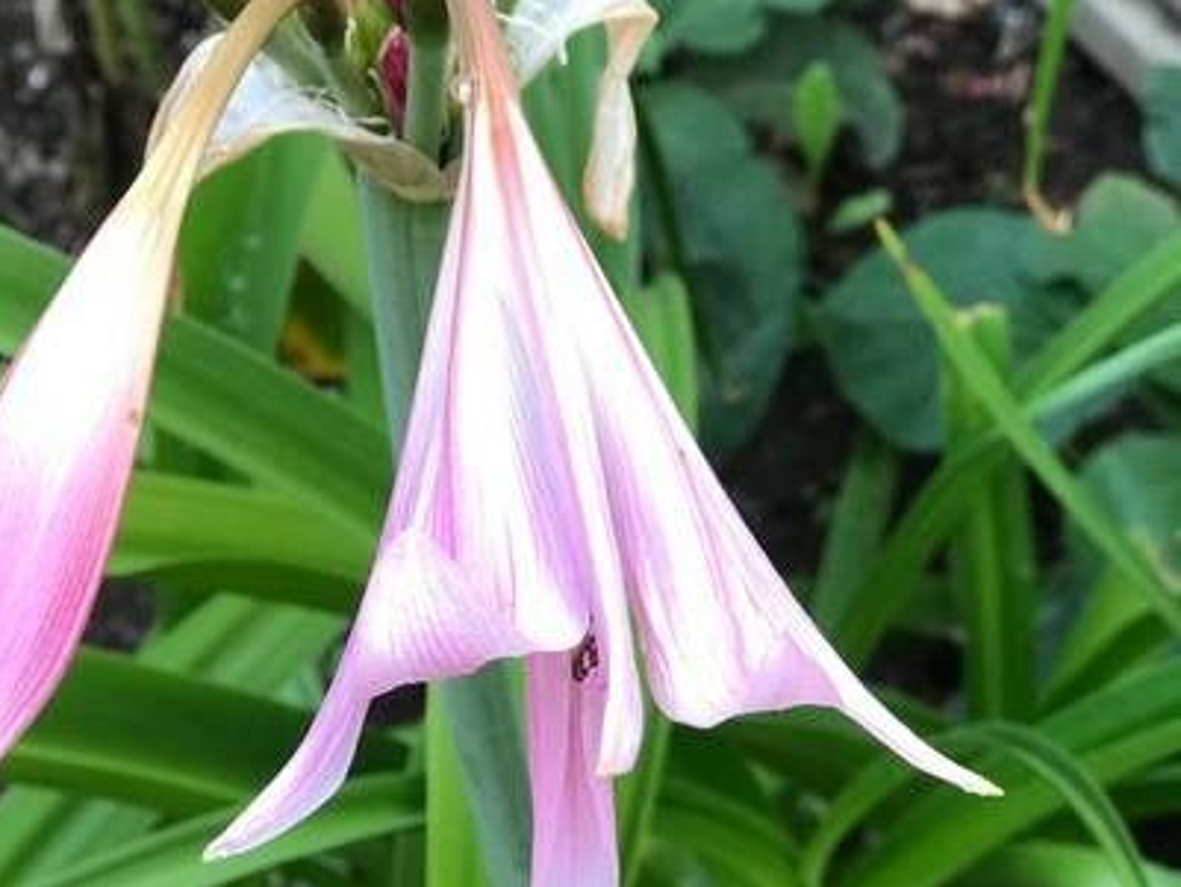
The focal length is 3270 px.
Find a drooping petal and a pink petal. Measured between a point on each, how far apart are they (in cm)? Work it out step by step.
Drooping petal: pixel (39, 511), depth ≈ 45.4 cm
Pink petal: pixel (572, 405), depth ≈ 45.5 cm
Gap across the image ≈ 7.6 cm
Depth gap = 45.5 - 45.4 = 0.1 cm
Straight-line distance = √(gap across the image² + depth gap²) = √(7.6² + 0.1²) = 7.6 cm
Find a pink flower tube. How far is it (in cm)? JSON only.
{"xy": [561, 528], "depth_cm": 46.0}
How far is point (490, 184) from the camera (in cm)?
45.6
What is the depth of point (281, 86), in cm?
50.8
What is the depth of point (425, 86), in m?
0.495
